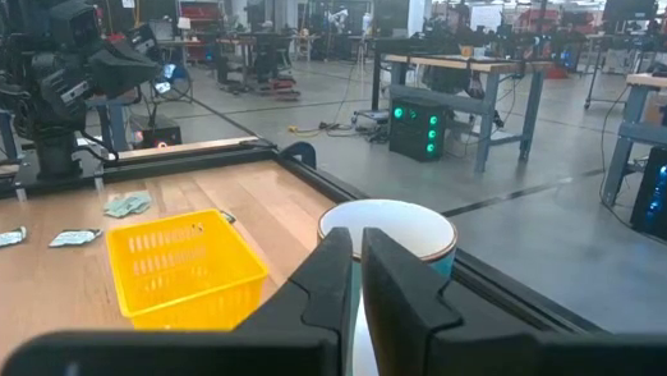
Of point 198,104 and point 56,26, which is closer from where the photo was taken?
point 56,26

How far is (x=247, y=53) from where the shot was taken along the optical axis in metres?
4.58

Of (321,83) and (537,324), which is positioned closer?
(537,324)

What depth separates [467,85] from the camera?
3.42m

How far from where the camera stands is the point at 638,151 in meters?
3.13

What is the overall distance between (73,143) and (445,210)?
2298 mm

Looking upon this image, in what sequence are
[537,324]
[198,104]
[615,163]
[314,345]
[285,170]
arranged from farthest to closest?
[198,104]
[615,163]
[285,170]
[537,324]
[314,345]

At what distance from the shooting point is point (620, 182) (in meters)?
2.82

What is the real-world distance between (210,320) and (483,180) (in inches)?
121.70

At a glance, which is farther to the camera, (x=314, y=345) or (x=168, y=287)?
(x=168, y=287)

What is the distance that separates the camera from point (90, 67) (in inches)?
19.98

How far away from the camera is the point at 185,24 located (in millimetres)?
4401

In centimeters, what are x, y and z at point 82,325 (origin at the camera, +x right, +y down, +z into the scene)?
(-22.0, 12.0, 35.2)

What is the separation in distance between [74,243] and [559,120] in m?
5.01

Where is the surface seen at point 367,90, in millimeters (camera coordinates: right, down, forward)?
(360, -1047, 4455)

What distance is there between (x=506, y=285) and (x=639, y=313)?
5.893ft

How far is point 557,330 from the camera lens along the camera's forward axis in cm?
35.0

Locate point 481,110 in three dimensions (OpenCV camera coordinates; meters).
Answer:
(1.138, -0.597, 3.236)

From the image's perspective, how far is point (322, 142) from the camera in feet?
12.91

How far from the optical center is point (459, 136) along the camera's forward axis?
3.73 meters

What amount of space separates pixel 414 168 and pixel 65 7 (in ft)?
10.11

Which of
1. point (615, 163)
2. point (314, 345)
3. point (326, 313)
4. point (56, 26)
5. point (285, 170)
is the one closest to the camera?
point (314, 345)

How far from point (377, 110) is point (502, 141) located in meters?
1.19
